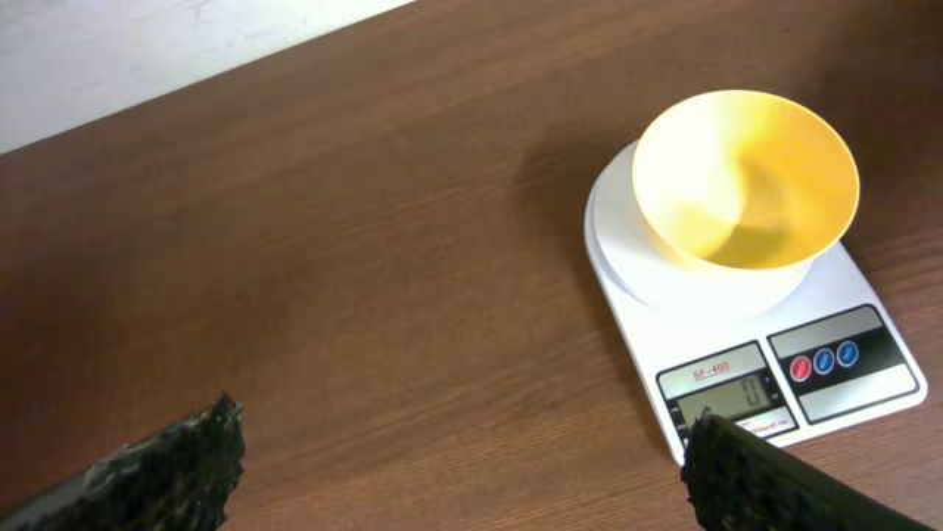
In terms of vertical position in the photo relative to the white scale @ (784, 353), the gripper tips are further down.
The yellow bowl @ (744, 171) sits 31.7 cm from the camera.
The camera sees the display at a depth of 29.2 cm.
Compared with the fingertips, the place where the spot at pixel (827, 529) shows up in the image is lower.
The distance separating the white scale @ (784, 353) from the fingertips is 27.9 cm.
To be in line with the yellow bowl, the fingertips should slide 18.2 cm right.
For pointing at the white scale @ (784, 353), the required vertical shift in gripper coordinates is down.
